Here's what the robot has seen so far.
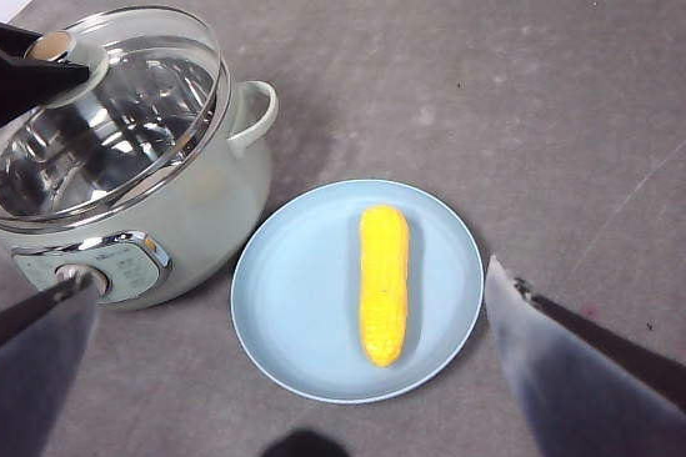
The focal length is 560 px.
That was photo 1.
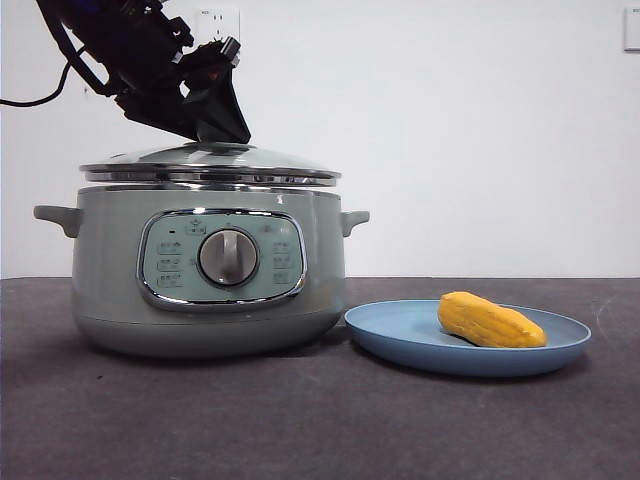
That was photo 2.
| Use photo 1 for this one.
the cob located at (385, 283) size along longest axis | 5.1 inches |
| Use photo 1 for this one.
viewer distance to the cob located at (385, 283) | 16.3 inches |
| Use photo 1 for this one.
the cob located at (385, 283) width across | 1.3 inches |
